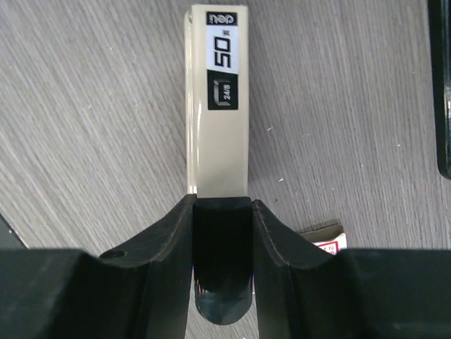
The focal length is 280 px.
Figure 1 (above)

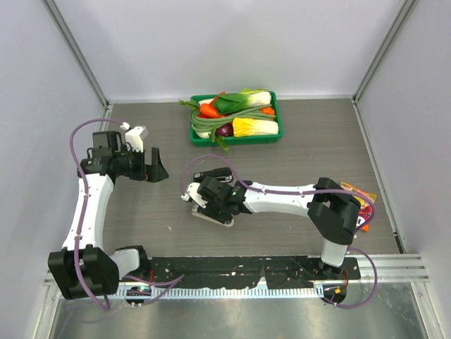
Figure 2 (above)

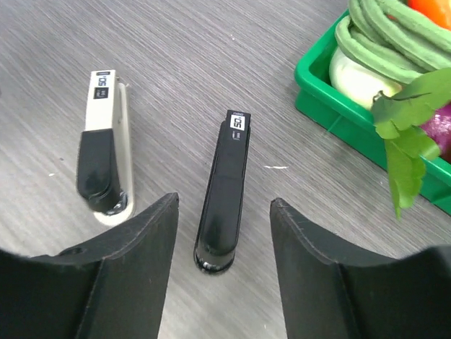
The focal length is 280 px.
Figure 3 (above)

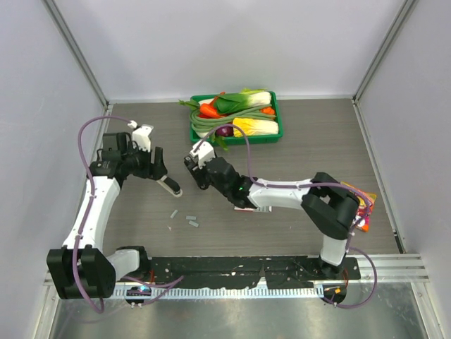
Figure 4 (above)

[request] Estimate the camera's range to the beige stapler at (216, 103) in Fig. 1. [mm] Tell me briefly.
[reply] Depth: 122 mm.
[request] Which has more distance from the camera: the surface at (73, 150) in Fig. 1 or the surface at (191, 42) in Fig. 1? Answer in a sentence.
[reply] That would be the surface at (73, 150) in Fig. 1.
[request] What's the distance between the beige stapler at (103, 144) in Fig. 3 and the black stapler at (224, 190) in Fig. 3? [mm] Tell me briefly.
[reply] Roughly 105 mm in a straight line.
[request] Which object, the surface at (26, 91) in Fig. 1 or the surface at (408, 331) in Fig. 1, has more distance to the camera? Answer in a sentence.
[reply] The surface at (26, 91) in Fig. 1 is the more distant one.
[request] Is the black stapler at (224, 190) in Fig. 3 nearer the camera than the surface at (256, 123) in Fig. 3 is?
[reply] yes
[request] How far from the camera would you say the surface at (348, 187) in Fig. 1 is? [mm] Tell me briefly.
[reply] Roughly 187 mm from the viewpoint.
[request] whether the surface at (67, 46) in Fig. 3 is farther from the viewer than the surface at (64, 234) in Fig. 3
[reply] yes
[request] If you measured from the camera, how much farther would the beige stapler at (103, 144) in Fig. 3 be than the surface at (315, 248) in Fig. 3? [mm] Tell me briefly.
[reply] Something like 149 mm.
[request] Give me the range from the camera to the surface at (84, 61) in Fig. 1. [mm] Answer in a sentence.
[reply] I'd say 147 mm.
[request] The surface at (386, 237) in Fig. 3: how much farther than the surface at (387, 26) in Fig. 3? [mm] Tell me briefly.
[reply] Roughly 48 mm farther from the camera.
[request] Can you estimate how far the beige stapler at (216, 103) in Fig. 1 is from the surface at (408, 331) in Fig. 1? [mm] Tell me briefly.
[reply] Roughly 106 mm.
